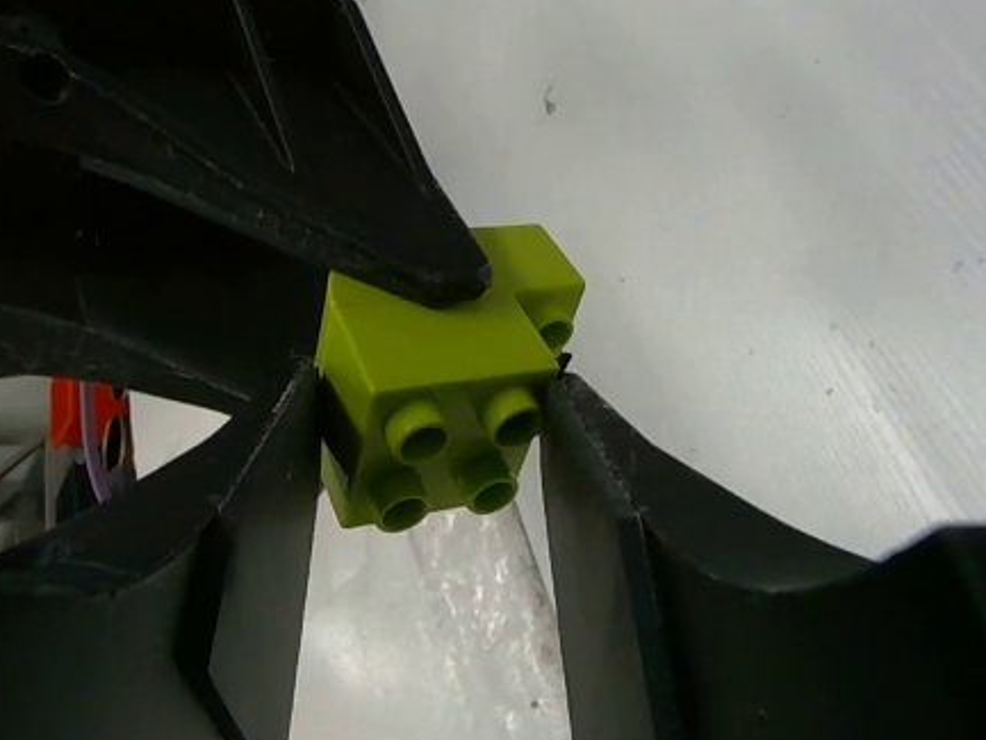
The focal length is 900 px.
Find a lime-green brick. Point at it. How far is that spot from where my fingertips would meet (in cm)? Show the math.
Where the fingertips would meet: pixel (431, 386), depth ≈ 14.9 cm
Lime-green brick: pixel (431, 417), depth ≈ 12.8 cm
Ahead = object depth − fingertip depth = 12.8 − 14.9 = -2.1 cm
Right of the fingertips ≈ 0.0 cm
Down from the fingertips ≈ 0.2 cm
Distance = √(ahead² + right² + down²) = √((-2.1)² + 0.0² + 0.2²) = 2.1 cm
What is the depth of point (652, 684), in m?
0.062
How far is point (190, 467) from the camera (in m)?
0.099
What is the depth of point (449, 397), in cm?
13.1
